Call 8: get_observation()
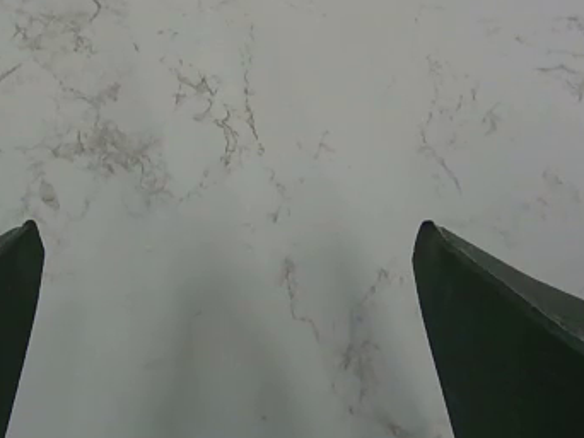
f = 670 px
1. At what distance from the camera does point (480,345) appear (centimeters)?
11.8
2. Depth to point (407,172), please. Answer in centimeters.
24.7
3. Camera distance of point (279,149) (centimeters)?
25.0
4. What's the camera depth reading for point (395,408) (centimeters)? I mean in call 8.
20.9
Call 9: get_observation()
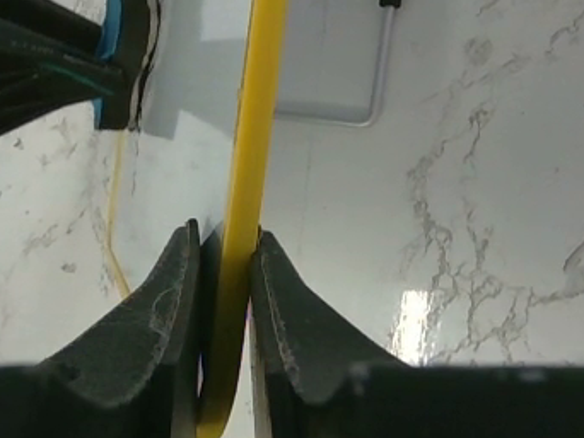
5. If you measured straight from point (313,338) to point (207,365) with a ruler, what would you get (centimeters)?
3.8
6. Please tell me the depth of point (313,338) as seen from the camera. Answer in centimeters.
8.9
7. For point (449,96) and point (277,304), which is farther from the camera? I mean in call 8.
point (449,96)
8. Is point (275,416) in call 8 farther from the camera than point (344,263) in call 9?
No
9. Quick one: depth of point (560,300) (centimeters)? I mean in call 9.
28.8
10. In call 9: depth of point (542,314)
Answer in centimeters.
29.1
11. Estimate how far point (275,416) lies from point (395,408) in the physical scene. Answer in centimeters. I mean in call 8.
3.6
